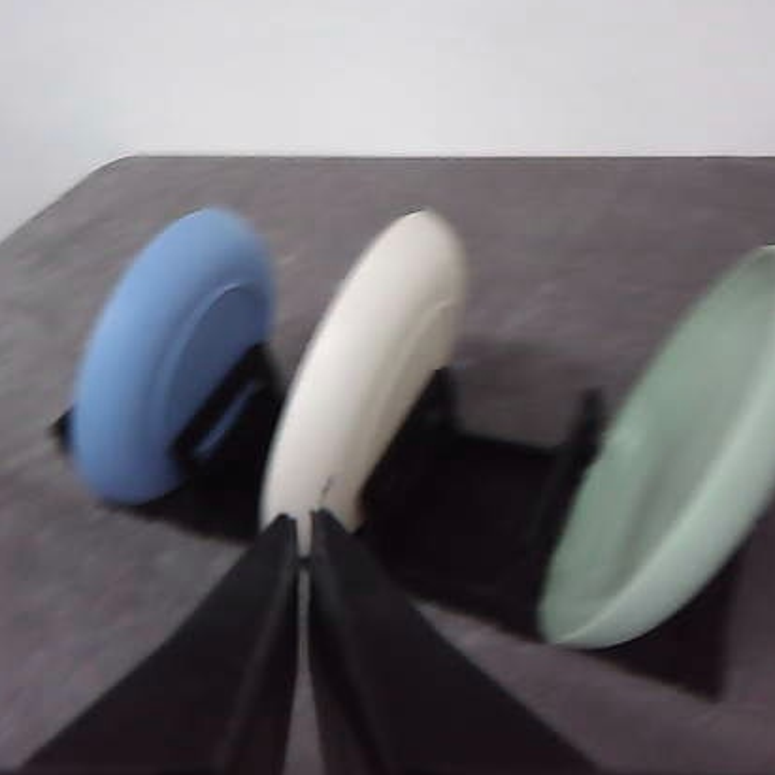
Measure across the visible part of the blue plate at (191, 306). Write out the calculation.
True size ~ 18.3 cm
Edges: (86, 483), (246, 223)
Size in pixels = sqrt((246 - 86)**2 + (483 - 223)**2) = 305 px
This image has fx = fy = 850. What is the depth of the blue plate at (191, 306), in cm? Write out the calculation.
Depth = focal length * true size / size in pixels = 850 * 18.3 / 305 = 51.0 cm
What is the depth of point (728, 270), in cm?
60.3
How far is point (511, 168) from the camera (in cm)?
80.8
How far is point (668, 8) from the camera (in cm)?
66.3
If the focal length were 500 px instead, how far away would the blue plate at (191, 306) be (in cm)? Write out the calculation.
Depth = focal length * true size / size in pixels = 500 * 18.3 / 305 = 30.0 cm
